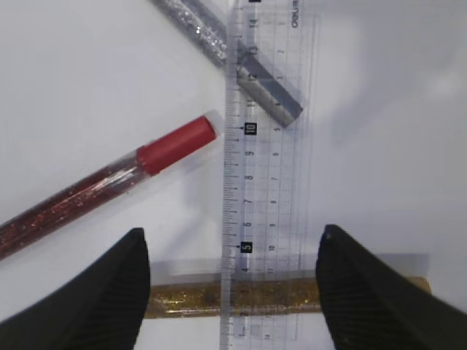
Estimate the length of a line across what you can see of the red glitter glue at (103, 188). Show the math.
Actual size ~ 1.3 cm
Edge pixels: (95, 172), (110, 199)
Size in pixels = sqrt((110 - 95)**2 + (199 - 172)**2) = 31 px
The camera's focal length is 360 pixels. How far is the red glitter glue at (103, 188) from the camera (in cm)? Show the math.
Depth = focal length * actual size / size in pixels = 360 * 1.3 / 31 = 15.1 cm
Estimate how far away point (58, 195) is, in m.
0.157
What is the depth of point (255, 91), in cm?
14.4
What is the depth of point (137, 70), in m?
0.158
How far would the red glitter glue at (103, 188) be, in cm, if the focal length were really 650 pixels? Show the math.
Depth = focal length * actual size / size in pixels = 650 * 1.3 / 31 = 27.3 cm
